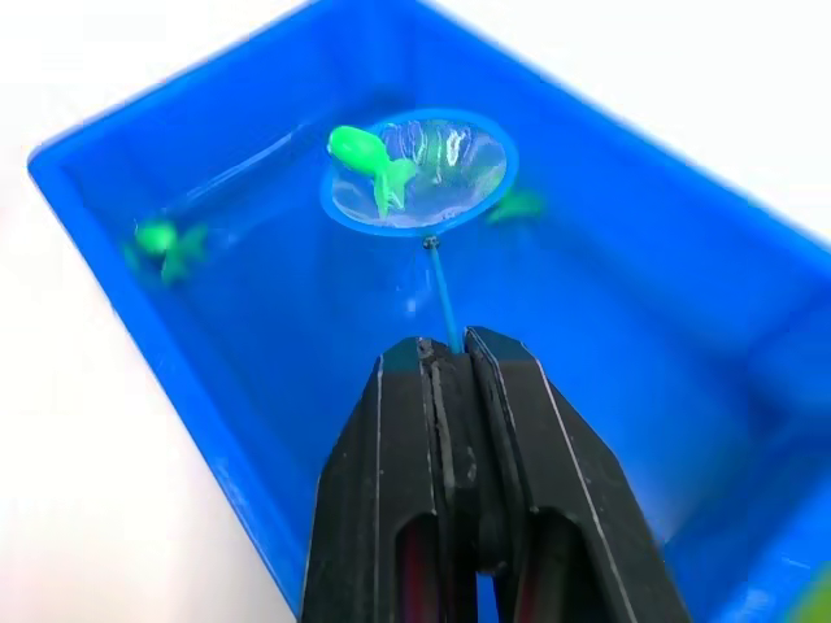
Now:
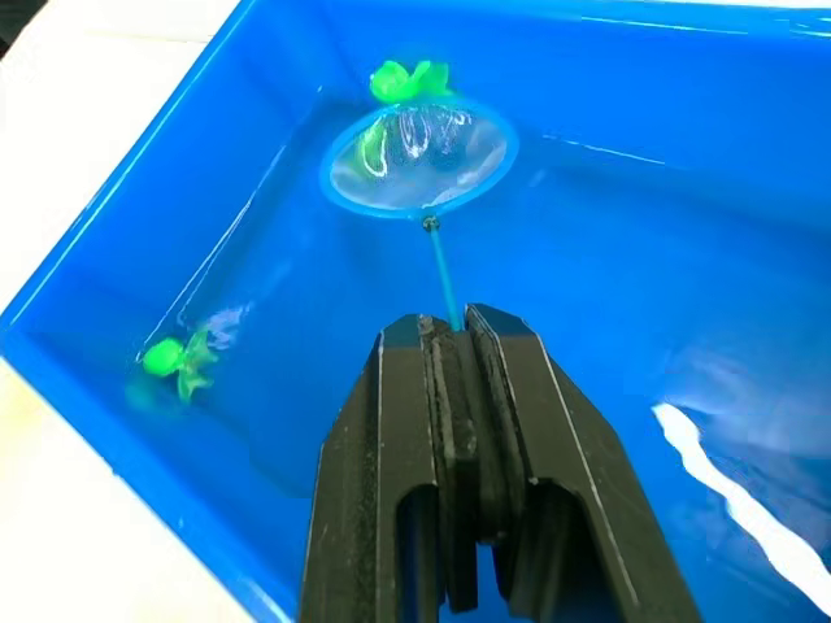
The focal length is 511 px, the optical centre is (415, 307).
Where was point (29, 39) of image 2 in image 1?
out of view
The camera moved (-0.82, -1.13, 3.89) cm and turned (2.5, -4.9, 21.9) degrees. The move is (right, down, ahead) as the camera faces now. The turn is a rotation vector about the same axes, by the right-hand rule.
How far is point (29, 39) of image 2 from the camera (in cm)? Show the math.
Same point in image 1: out of view, so can't triangulate
Depth by eye ≈ 47.0 cm
